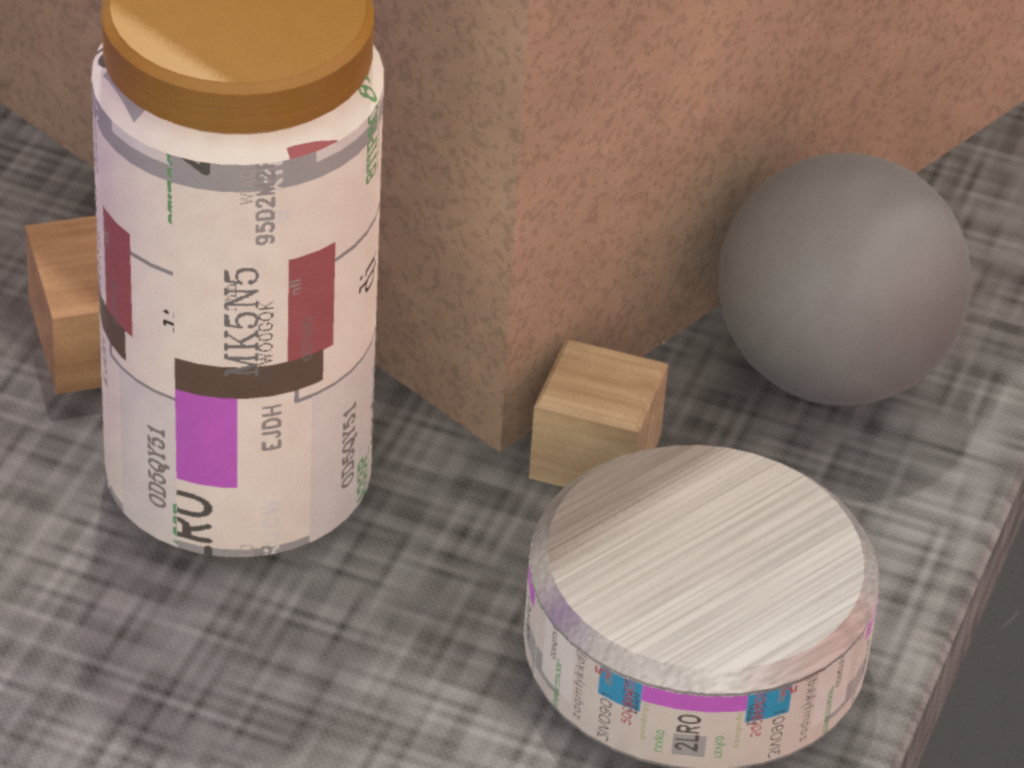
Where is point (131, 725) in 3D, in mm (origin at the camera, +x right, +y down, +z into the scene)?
(-92, 82, 887)

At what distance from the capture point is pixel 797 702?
0.871 m

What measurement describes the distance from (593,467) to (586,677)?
2.56 inches

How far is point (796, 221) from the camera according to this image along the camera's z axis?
3.101 feet

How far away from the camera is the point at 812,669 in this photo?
2.847 feet

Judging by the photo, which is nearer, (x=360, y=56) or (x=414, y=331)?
(x=360, y=56)

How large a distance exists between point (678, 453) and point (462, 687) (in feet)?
0.261

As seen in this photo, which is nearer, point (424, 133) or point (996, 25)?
point (424, 133)

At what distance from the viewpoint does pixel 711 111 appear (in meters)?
0.956

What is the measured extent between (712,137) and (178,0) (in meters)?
0.174

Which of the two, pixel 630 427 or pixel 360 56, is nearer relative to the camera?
pixel 360 56

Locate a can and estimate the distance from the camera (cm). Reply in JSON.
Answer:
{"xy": [700, 607], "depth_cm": 87.6}

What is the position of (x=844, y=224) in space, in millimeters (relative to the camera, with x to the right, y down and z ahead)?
(85, -41, 941)

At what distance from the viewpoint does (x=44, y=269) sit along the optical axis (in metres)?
0.969

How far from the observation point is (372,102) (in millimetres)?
856

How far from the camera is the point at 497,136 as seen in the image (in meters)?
0.901

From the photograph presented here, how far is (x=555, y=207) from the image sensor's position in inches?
36.33

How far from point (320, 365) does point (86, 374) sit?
0.105 m

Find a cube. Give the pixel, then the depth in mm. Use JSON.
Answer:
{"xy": [595, 411], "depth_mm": 937}
